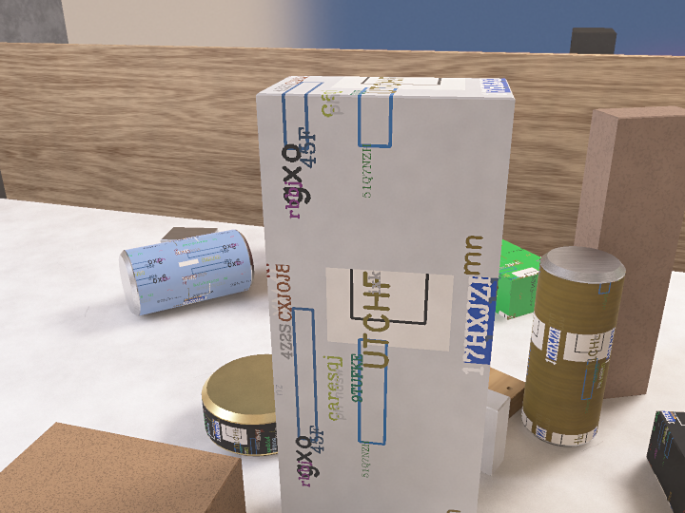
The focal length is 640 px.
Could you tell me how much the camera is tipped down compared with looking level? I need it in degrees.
about 23 deg
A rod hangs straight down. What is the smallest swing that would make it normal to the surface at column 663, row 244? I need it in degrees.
about 90 deg
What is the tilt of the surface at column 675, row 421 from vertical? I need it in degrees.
about 90 deg
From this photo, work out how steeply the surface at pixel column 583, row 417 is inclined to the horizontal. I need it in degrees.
about 90 deg
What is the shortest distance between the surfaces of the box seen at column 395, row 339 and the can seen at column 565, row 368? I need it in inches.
about 3.2 inches
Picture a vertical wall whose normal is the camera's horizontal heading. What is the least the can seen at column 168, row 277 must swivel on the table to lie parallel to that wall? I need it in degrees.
about 29 deg
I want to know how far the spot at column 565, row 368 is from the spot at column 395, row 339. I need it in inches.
about 6.9 inches
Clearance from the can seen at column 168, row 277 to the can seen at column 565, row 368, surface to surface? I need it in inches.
about 11.8 inches
